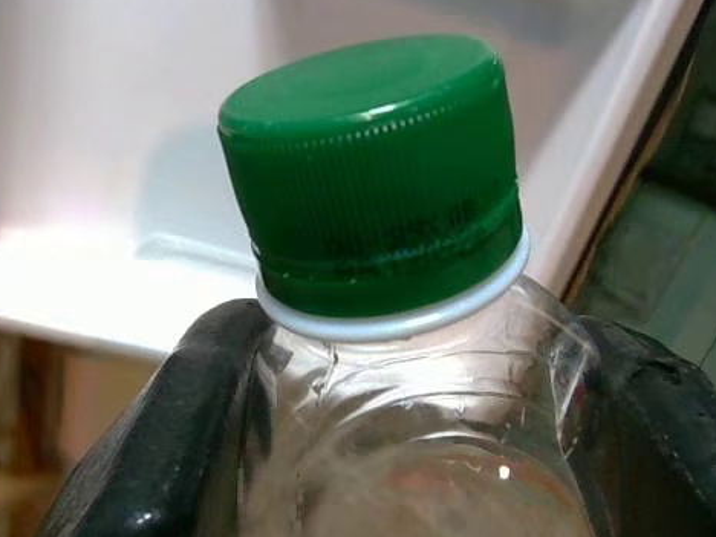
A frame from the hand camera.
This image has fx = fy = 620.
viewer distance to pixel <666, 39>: 11 inches.
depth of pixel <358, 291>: 3 inches.
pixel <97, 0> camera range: 11 inches.
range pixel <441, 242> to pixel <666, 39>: 11 inches.
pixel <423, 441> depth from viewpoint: 3 inches.
